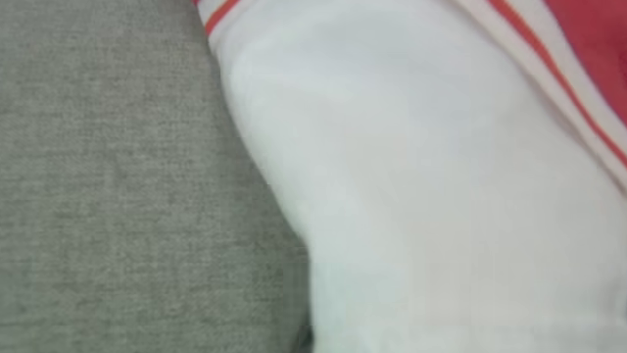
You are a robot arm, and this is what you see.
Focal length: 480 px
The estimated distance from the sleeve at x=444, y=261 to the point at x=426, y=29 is 0.045 m.
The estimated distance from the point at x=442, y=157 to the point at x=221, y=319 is 0.053 m.
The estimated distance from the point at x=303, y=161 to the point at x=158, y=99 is 0.065 m.
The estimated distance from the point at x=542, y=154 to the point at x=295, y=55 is 0.050 m.
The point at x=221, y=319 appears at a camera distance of 0.094 m.
